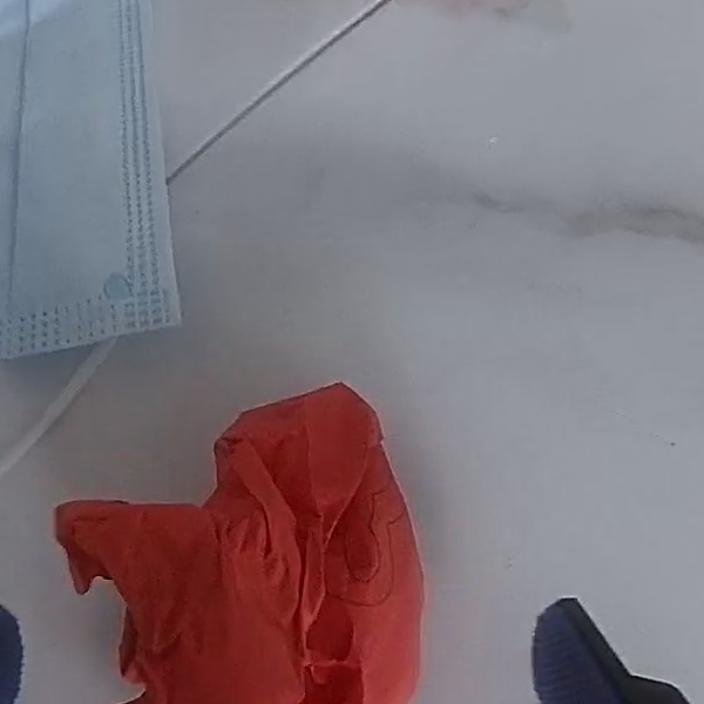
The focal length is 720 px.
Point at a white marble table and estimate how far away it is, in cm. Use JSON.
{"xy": [630, 373], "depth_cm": 13.6}
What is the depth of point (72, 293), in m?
0.15
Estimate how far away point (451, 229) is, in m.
0.15
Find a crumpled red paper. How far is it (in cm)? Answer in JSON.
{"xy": [278, 537], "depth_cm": 10.6}
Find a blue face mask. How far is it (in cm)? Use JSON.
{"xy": [32, 115], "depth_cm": 16.6}
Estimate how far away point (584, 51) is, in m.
0.16
